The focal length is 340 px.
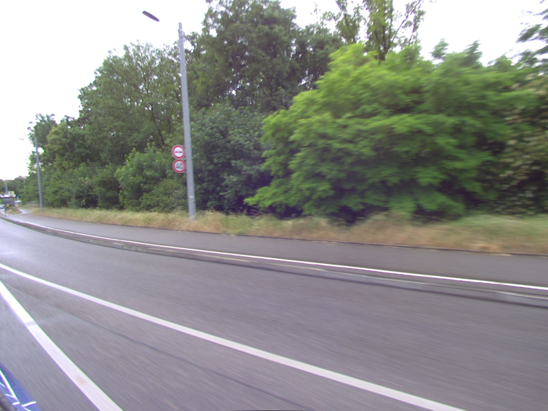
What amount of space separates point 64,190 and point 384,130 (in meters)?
32.8

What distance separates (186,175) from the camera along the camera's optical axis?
18.0 m

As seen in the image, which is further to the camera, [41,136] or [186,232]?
[41,136]

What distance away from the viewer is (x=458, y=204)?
33.5 feet

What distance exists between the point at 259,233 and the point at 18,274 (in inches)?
271

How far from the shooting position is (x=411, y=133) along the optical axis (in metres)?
9.86

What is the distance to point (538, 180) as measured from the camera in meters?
11.3

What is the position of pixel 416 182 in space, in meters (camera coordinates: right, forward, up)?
(5.12, 12.29, 0.80)

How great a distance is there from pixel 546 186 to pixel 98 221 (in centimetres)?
2321

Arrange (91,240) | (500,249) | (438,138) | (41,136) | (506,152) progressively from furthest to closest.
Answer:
(41,136), (91,240), (506,152), (438,138), (500,249)

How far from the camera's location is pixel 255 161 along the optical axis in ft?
56.0

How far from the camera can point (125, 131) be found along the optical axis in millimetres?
31117

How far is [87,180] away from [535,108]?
107 feet

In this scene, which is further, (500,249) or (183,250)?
(183,250)

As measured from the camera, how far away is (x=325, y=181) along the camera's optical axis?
10938 mm

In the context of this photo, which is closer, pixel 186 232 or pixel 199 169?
pixel 186 232

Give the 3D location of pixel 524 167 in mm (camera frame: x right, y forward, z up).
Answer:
(7820, 10700, 1141)

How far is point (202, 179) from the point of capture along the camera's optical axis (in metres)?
18.1

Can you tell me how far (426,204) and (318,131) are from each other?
393cm

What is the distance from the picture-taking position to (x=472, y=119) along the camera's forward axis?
31.5 ft

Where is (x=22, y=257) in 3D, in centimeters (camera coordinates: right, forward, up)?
(-753, 1017, -152)

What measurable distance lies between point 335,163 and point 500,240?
4.82 m

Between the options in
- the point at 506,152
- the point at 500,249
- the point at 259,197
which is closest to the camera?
the point at 500,249
